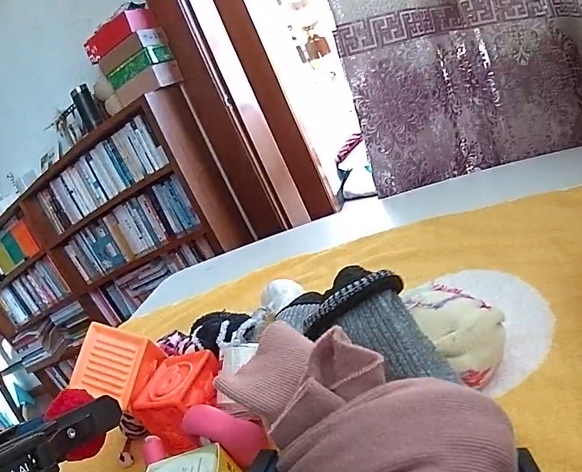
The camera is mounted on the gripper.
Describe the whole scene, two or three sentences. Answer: The view is tilted, looking across a table with a yellow cover that has a white round patch on it. Soft knitted things in mauve, gray and cream are heaped together near two orange blocks and some pink items. Behind the table there's a wooden bookcase full of books with boxes stacked on top, a bright doorway and a purplish patterned curtain.
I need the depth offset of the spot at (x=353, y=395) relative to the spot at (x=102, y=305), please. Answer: -1745 mm
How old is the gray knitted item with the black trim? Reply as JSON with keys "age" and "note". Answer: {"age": null, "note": "can't tell its age from a photo"}
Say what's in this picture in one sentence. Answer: A pile of knitted items and orange blocks sits on a yellow cloth-covered table, with a bookshelf and a patterned curtain behind it.
